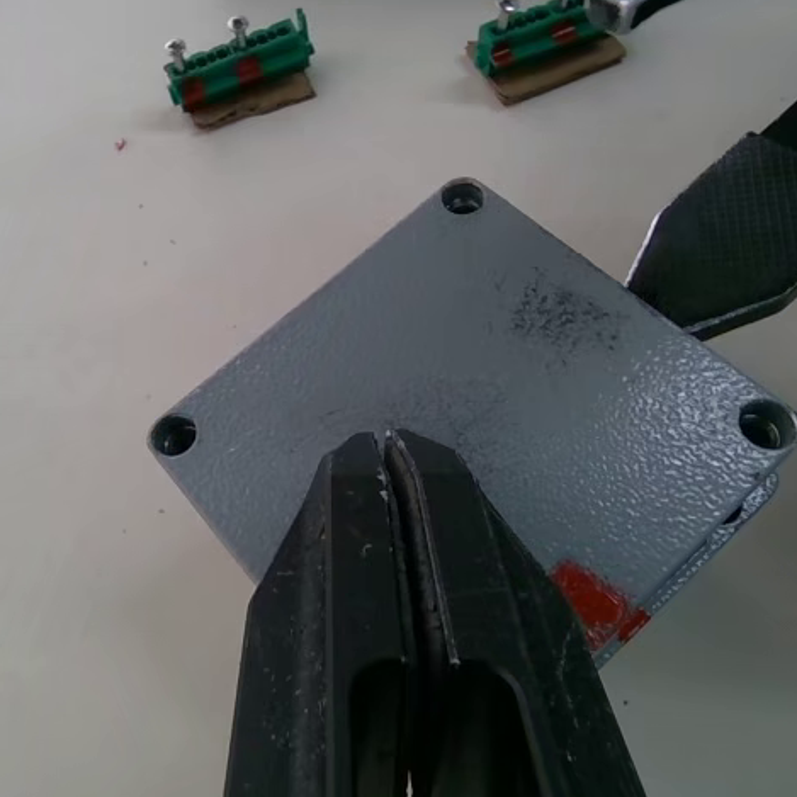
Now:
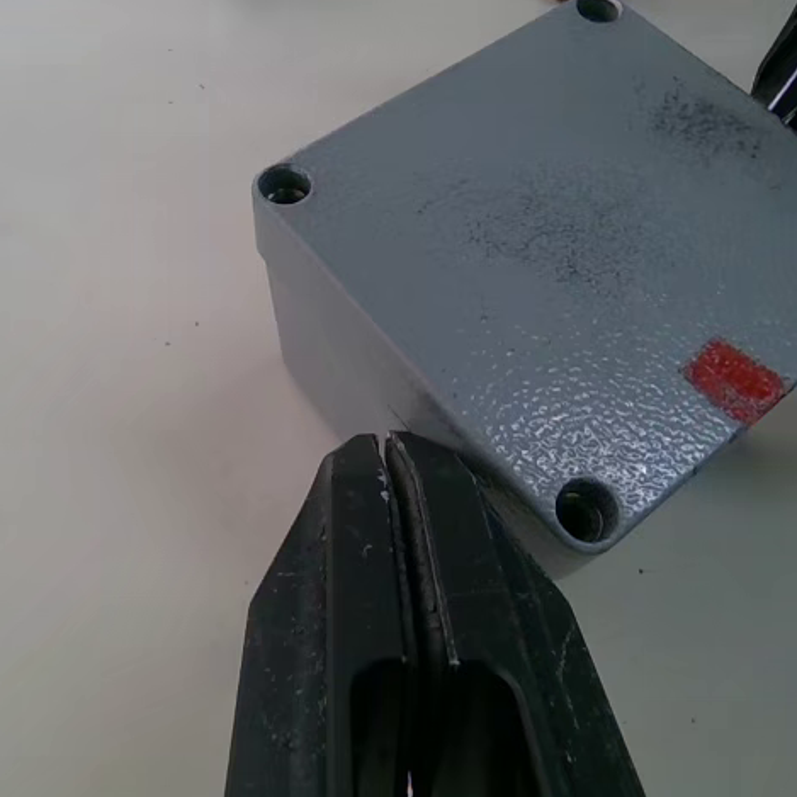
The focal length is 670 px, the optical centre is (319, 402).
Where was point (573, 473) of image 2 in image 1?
hidden
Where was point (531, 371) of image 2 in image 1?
hidden
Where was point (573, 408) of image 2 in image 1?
hidden
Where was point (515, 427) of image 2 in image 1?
hidden
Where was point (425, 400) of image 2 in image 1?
hidden
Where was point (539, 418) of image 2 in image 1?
hidden
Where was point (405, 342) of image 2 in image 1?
hidden
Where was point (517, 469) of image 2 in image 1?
hidden
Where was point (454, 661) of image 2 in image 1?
on the gripper
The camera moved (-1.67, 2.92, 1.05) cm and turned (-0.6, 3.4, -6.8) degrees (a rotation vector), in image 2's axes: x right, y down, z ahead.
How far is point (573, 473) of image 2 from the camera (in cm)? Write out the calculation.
In image 1: hidden, so can't triangulate
Depth ~ 8.0 cm
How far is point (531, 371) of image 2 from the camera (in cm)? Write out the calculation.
In image 1: hidden, so can't triangulate
Depth ~ 8.1 cm
